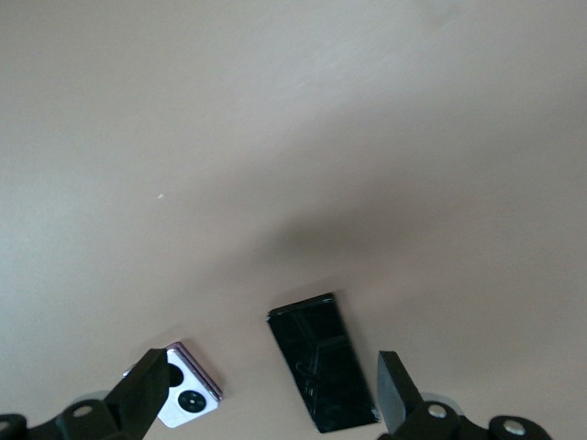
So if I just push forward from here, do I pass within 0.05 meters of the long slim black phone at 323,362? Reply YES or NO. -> NO
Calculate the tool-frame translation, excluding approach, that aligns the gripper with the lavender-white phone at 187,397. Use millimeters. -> The in-plane displacement from the gripper axis to the lavender-white phone at 187,397 amounts to 107 millimeters to the left and 143 millimeters down.
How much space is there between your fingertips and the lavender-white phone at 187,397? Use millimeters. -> The fingertips are 271 millimeters from the lavender-white phone at 187,397.
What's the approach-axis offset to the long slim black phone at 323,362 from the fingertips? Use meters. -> 0.185 meters or so.
